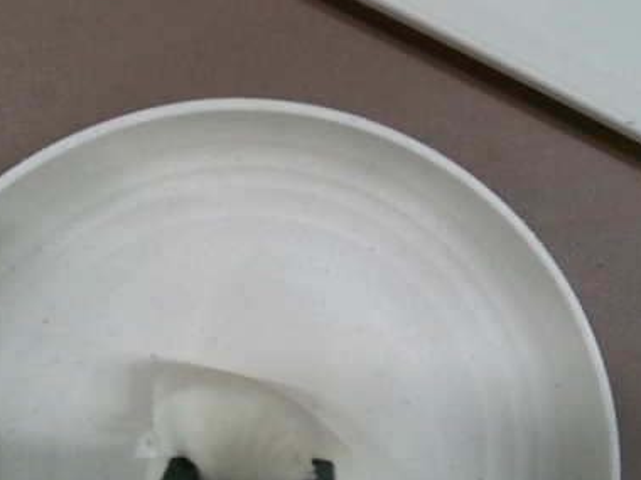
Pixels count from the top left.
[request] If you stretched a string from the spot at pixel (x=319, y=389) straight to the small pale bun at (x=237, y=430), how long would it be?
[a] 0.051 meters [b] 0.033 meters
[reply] [b] 0.033 meters
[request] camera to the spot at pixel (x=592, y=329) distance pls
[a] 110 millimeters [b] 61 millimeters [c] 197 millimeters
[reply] [c] 197 millimeters
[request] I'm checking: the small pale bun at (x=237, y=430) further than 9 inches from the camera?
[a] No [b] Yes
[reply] [a] No
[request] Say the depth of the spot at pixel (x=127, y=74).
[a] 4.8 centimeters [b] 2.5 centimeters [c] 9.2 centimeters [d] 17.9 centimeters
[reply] [d] 17.9 centimeters
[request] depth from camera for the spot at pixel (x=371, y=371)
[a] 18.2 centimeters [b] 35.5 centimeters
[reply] [a] 18.2 centimeters
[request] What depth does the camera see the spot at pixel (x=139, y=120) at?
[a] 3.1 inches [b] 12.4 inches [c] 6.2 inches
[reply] [c] 6.2 inches
